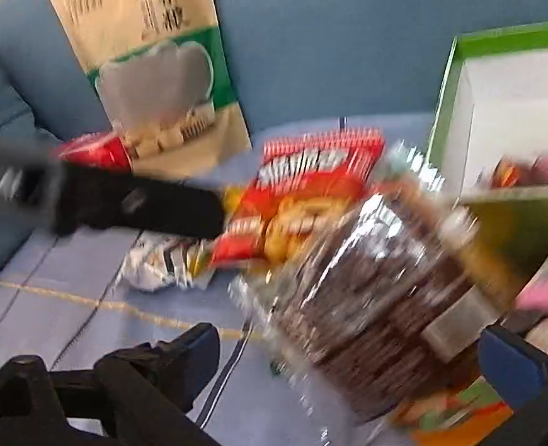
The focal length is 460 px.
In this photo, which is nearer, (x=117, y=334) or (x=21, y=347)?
(x=117, y=334)

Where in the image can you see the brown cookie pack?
(383,303)

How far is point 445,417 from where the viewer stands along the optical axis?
0.17 m

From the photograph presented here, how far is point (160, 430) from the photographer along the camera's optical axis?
0.220 ft

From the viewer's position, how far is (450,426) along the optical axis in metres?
0.17

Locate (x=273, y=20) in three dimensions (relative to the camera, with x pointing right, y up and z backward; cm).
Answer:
(-0.5, 18.9, -41.6)

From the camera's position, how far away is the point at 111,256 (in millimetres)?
435

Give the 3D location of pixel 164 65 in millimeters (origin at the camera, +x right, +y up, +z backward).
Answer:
(-109, 149, -430)

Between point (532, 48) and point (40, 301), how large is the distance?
19.89 inches

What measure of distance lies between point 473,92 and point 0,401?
1.274 ft

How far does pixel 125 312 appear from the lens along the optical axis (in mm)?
358

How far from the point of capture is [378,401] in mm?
171

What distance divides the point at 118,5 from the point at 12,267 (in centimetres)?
33.7

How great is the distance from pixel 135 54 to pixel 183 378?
0.39 meters

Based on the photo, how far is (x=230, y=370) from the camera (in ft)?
0.92

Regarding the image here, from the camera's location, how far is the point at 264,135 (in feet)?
1.59

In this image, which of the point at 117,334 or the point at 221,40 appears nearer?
the point at 117,334
